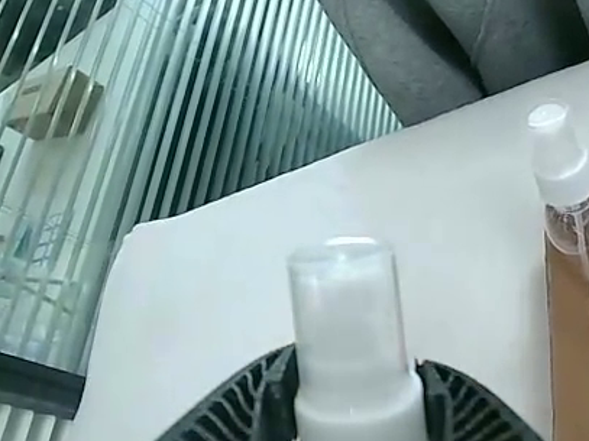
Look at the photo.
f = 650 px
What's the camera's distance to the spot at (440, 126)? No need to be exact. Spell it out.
Nineteen inches.
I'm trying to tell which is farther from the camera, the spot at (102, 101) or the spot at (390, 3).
The spot at (102, 101).
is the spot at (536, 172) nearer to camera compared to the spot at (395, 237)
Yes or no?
Yes.
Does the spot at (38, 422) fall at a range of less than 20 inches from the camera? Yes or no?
No.
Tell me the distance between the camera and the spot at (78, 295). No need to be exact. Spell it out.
Thirty-one inches.
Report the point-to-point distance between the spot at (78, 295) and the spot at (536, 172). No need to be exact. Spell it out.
Twenty-five inches.
